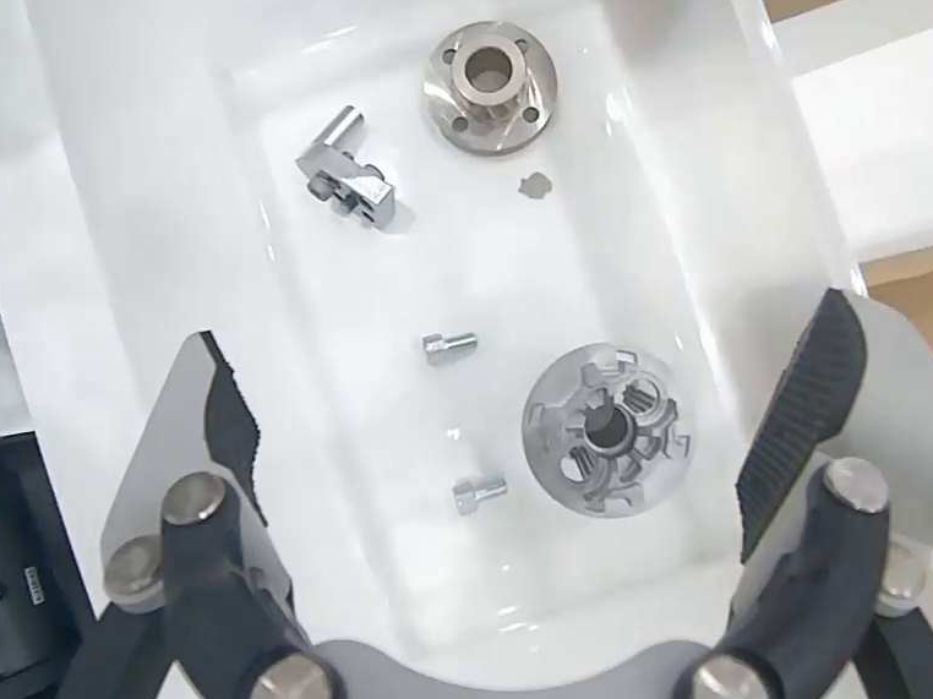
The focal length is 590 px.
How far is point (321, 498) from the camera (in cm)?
24.9
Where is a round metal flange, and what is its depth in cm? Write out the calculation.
Location: (487, 77)
Opposite edges: (424, 88), (556, 88)
Size in the image = 556 − 424 = 132 px
Physical size ≈ 5.7 cm
Depth = focal length × physical size ÷ size in the image = 590 × 5.7 ÷ 132 = 25.5 cm
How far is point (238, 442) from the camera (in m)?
0.098
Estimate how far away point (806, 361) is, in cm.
9.6
